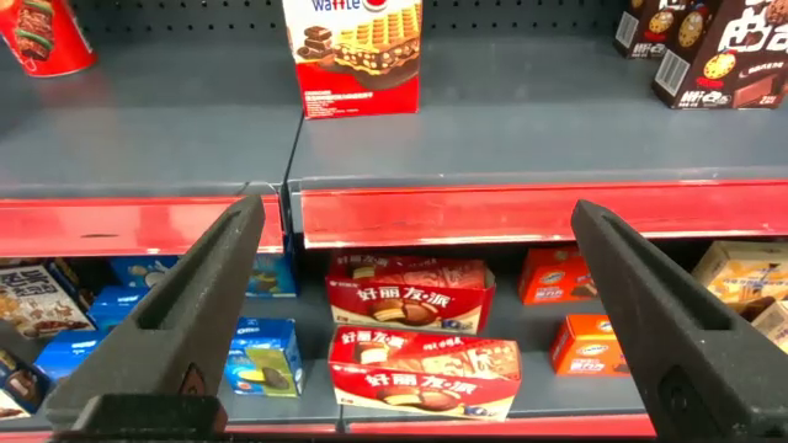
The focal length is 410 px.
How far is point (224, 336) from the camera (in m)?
0.092
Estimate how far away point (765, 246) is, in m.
0.542
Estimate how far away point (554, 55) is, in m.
0.419
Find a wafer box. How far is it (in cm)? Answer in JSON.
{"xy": [353, 55], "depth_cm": 29.2}
